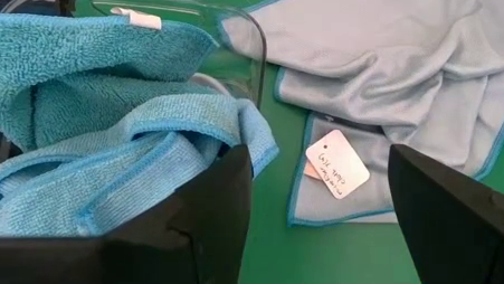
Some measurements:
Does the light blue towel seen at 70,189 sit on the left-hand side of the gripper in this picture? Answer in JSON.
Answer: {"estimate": true}
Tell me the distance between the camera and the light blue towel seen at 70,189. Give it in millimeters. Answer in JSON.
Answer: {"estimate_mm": 200}
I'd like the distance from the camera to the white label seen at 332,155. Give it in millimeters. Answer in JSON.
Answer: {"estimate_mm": 304}
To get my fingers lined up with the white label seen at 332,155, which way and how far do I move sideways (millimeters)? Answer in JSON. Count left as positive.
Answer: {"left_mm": -29}
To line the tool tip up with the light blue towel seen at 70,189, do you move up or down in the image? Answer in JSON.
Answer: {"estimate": "down"}
